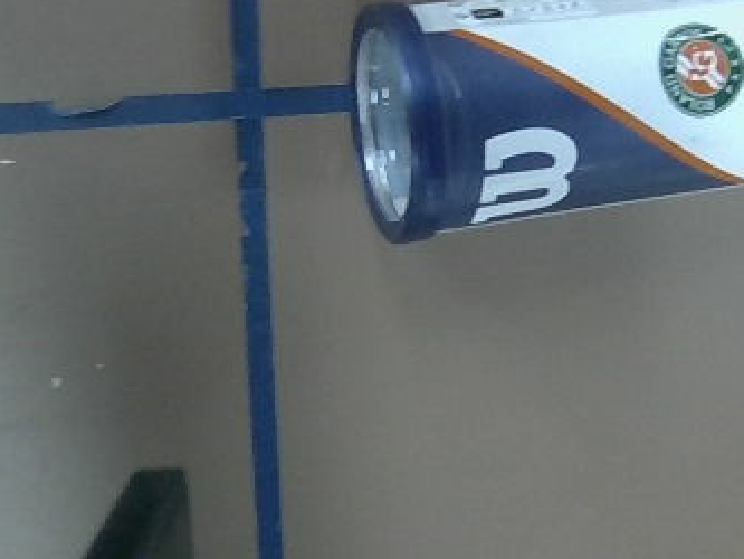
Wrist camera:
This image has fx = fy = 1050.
Question: Teleop check — nudging the hand 8 centimeters forward, would it still be short of the can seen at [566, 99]? Return a boolean.
Answer: True

Question: Move the jaws to point at the can: how far each way? I need it in cm.
Answer: Right by 2.7 centimeters / up by 4.6 centimeters

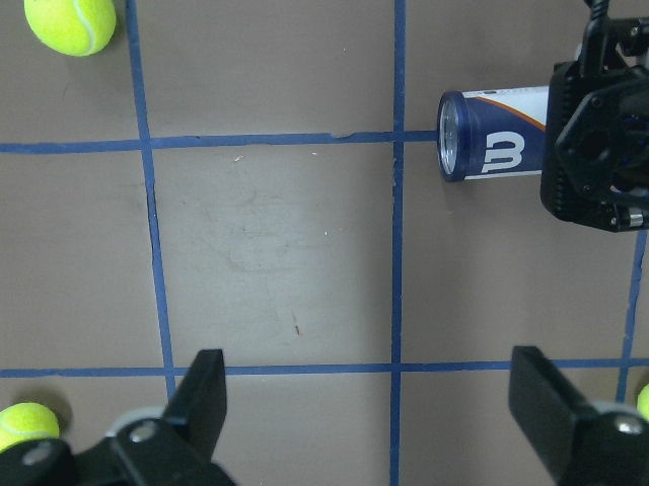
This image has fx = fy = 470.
Question: Teleop check — nudging the hand 50 centimeters forward, would it still be short of the can? Return a boolean.
Answer: False

Question: Move the jaws to point at the can: how far each way? I need it in cm.
Answer: Right by 10.8 centimeters / up by 7.9 centimeters

